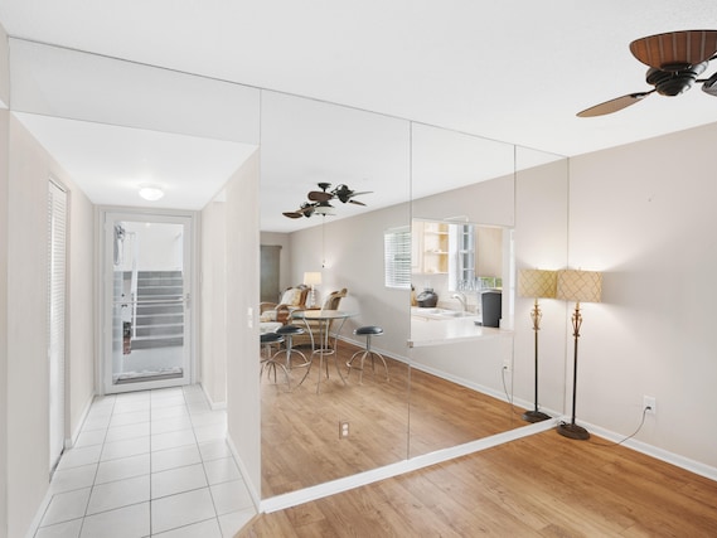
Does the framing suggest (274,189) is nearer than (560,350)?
Yes

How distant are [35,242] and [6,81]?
0.83m

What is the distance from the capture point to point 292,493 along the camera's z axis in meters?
2.40

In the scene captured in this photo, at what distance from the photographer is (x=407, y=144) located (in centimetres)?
285

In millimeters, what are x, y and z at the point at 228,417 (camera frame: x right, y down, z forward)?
(-1081, 1236, 3248)

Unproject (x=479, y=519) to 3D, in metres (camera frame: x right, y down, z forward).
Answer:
(0.70, 1.45, 2.28)

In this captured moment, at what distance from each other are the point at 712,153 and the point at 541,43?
1880 millimetres

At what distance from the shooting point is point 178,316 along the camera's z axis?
464 centimetres

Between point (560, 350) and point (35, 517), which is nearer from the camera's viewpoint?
point (35, 517)

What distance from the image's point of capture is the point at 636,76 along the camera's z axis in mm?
2171

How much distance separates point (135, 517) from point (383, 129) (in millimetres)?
2881

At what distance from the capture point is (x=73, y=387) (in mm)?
3240

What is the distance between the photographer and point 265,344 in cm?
245

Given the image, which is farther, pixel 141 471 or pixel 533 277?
pixel 533 277

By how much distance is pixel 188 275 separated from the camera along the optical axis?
464 centimetres

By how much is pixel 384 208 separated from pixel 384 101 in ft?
2.36

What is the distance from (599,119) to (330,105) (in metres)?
1.88

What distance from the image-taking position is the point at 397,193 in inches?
113

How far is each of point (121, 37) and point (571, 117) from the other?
8.96 ft

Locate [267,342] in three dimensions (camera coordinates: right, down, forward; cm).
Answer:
(-57, 46, 247)

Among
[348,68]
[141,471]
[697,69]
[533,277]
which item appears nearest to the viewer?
[697,69]

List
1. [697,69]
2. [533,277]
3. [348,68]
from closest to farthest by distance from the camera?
[697,69]
[348,68]
[533,277]

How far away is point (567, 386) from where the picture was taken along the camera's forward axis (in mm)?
3671
